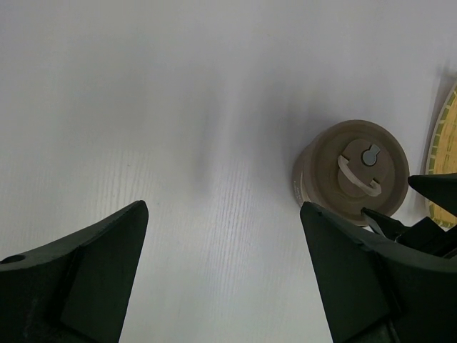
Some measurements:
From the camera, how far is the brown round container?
30 cm
